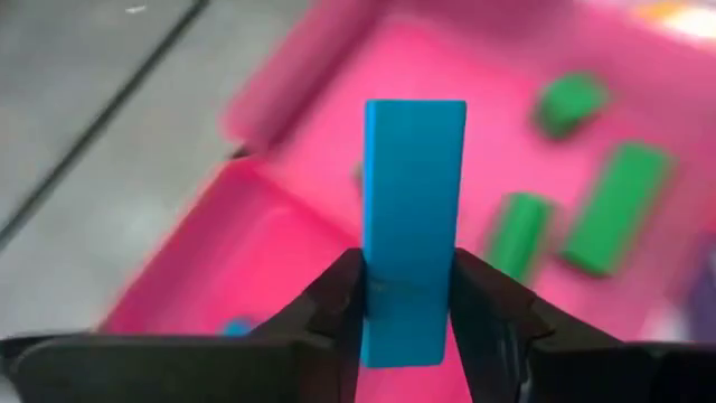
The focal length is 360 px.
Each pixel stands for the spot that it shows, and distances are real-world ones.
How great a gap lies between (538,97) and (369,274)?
0.210m

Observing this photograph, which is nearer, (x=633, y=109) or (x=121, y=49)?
(x=633, y=109)

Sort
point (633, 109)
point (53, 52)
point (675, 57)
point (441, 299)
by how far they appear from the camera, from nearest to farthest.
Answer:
point (441, 299), point (675, 57), point (633, 109), point (53, 52)

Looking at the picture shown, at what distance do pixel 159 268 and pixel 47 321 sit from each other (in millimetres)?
1331

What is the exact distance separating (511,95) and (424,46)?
0.081m

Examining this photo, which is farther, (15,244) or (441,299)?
(15,244)

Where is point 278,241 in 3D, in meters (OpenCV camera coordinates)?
(-0.061, 0.026, 0.265)

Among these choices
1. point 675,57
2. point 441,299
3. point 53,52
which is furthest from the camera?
point 53,52

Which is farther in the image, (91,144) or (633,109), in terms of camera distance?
(91,144)

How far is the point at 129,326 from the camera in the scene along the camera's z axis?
20.9 centimetres

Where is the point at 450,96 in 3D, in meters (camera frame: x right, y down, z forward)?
(0.069, -0.084, 0.278)

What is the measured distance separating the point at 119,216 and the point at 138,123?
35.7 centimetres

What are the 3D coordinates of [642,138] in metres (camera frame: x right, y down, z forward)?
(0.193, -0.046, 0.246)

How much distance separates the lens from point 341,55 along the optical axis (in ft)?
0.948

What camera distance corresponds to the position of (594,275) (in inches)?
8.69

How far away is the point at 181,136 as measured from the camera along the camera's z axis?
1287 mm

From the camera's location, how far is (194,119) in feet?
4.269

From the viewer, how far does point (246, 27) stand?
139.1cm

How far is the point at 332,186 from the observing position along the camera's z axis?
0.271 m

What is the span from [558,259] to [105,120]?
161.5 centimetres

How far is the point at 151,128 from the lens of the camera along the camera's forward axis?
4.317ft

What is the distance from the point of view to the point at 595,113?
231 mm

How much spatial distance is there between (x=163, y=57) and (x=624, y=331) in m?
1.648
